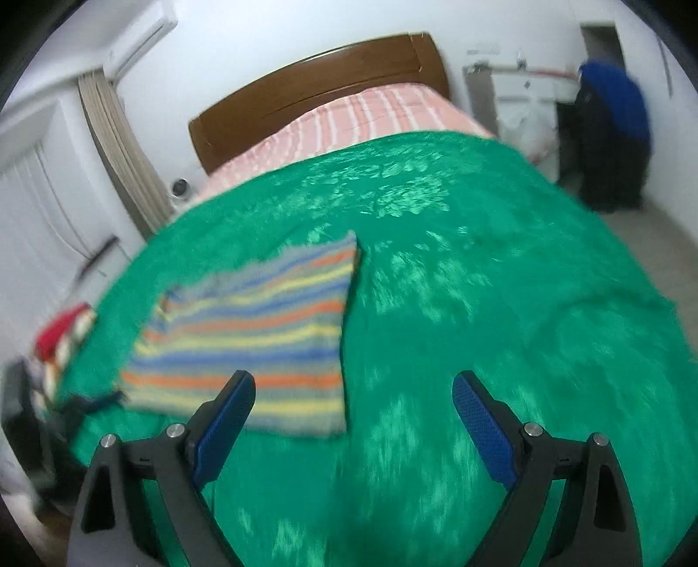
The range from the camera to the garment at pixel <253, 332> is 29.3 centimetres.
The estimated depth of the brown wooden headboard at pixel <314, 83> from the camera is 129.8 centimetres.
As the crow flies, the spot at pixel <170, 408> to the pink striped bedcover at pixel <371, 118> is 140.5 centimetres.
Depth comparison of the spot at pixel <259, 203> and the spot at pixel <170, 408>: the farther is the spot at pixel <259, 203>.
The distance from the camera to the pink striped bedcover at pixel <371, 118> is 114.0 centimetres.
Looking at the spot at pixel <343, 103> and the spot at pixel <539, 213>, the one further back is the spot at pixel <343, 103>.
